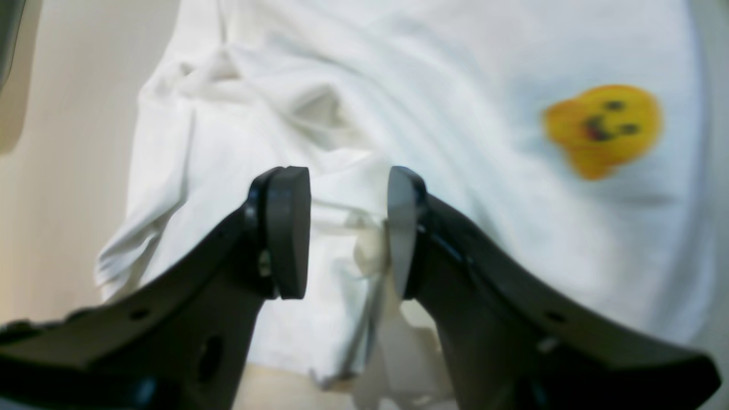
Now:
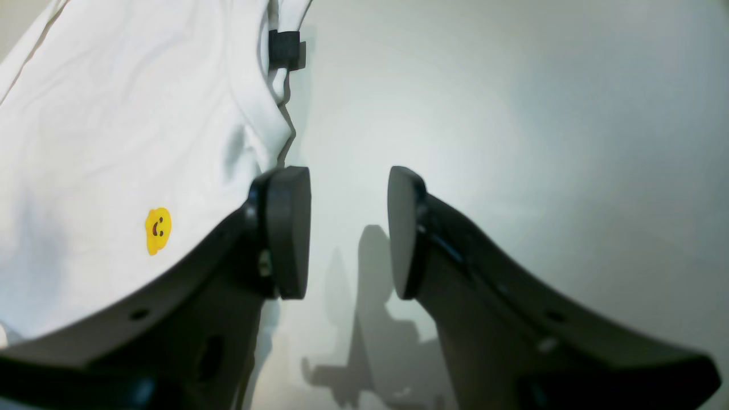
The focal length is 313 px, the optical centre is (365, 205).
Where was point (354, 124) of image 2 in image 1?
[464, 116]
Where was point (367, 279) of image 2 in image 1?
hidden
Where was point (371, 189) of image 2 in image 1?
[480, 189]
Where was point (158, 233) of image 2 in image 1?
hidden
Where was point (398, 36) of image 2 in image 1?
[523, 17]
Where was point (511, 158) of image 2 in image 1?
[661, 163]
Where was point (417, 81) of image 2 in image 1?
[545, 69]
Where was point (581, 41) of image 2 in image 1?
out of view
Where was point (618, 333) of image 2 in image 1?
on the gripper
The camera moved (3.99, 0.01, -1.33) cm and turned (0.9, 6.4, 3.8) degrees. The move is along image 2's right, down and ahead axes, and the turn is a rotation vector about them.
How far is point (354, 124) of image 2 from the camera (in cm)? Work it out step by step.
Same point in image 1: (464, 116)
Lens distortion: small
With the camera's turn undone = (464, 116) rotated by (-0.9, -6.4, -3.8) degrees = (421, 119)
Disparity in x = 421 − 354 = 67 px
Pixels from centre = 421 − 365 = 56 px
Depth = (focal length × move right − pixels from centre × move ahead) ÷ disparity = (313 × 3.99 − 56 × (-1.33)) ÷ 67 = (1248.87 − (-74.48)) ÷ 67 = 1323.35 ÷ 67 = 19.8 cm
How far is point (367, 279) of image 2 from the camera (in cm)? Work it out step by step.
Same point in image 1: hidden, so can't triangulate
Estimated depth ≈ 18.8 cm
